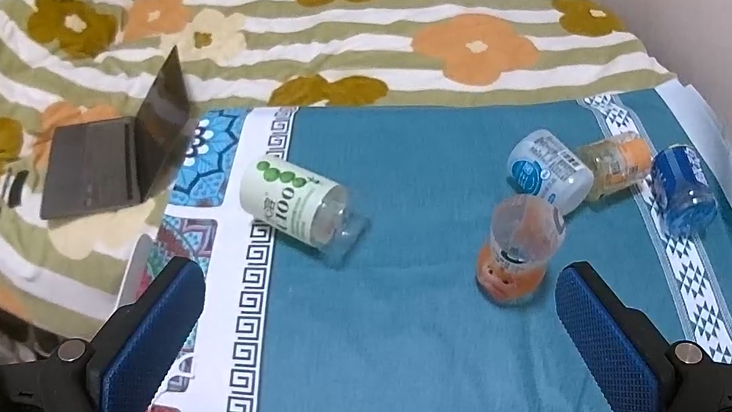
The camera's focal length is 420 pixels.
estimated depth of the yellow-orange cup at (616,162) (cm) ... 38
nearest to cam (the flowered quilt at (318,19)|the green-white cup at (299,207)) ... green-white cup
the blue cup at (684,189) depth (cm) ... 35
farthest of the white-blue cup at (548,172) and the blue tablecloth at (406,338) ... white-blue cup
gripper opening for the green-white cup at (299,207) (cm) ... 6
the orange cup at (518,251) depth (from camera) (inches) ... 11
